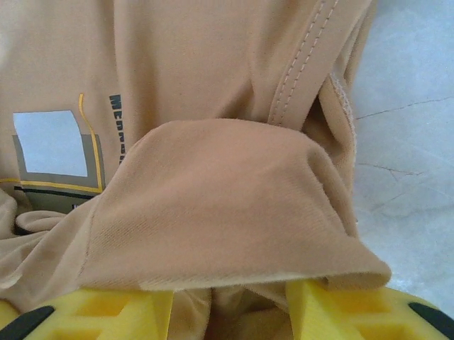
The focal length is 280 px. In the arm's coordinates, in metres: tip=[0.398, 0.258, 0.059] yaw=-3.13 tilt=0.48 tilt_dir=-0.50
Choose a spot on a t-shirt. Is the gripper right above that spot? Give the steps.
T-shirt: pixel (213, 198)
Spot straight below the gripper: (266, 224)
Offset right in the image ≈ 0.002 m
Offset up in the image ≈ 0.031 m
Image right, in the arm's axes = (cos(yaw), sin(yaw)) = (cos(-3.13), sin(-3.13)) = (-1.000, -0.012)
Image up, in the arm's axes = (-sin(yaw), cos(yaw)) = (0.012, -1.000)
Move = offset right × image right + offset up × image up = 0.002 × (-1.000, -0.012) + 0.031 × (0.012, -1.000) = (-0.002, -0.031) m
New position = tip + move = (0.398, 0.258) + (-0.002, -0.031) = (0.396, 0.227) m
Length of the move = √((-0.002)² + (-0.031)²) = 0.031 m
Lined up (within 0.02 m)? 0.031 ≥ 0.02, so no
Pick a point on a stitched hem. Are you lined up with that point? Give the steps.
Stitched hem: pixel (305, 64)
Spot straight below the gripper: (266, 224)
Offset right in the image ≈ 0.019 m
Offset up in the image ≈ 0.068 m
Image right, in the arm's axes = (cos(yaw), sin(yaw)) = (cos(-3.13), sin(-3.13)) = (-1.000, -0.012)
Image up, in the arm's axes = (-sin(yaw), cos(yaw)) = (0.012, -1.000)
Move = offset right × image right + offset up × image up = 0.019 × (-1.000, -0.012) + 0.068 × (0.012, -1.000) = (-0.018, -0.068) m
New position = tip + move = (0.398, 0.258) + (-0.018, -0.068) = (0.380, 0.190) m
Length of the move = √((-0.018)² + (-0.068)²) = 0.070 m
Lined up (within 0.02 m)? 0.070 ≥ 0.02, so no
